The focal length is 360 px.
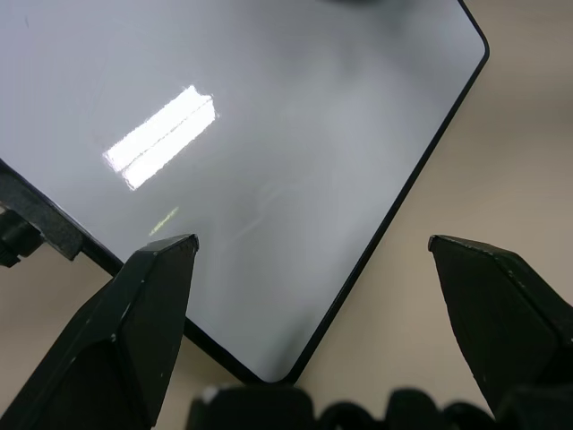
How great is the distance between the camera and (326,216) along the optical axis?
0.518 ft

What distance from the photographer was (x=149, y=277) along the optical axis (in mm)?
70

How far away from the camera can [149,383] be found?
0.221 feet

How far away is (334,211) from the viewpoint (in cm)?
16.0

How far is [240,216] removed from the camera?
13.6 centimetres

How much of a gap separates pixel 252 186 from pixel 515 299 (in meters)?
0.099

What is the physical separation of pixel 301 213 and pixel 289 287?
31 mm

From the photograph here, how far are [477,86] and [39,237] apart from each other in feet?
0.851

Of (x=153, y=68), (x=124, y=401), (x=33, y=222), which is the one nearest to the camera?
(x=124, y=401)

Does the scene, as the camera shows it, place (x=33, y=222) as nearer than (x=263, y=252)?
Yes

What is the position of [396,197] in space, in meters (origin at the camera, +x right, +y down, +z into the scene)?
(0.056, -0.010, 0.181)

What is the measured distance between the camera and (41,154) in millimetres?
106

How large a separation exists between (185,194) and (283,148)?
4.9 centimetres

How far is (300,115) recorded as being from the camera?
0.527 feet

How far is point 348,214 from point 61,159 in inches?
4.51

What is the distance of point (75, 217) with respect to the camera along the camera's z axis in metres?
0.106

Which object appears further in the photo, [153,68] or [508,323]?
[153,68]

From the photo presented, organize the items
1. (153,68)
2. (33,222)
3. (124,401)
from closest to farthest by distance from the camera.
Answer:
(124,401) < (33,222) < (153,68)

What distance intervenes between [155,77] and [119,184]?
42mm

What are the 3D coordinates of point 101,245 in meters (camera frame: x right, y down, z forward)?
(-0.056, 0.009, 0.107)

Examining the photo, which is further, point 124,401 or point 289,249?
point 289,249

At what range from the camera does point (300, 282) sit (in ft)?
0.476

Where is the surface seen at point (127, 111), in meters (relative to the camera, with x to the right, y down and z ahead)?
(-0.055, -0.037, 0.122)
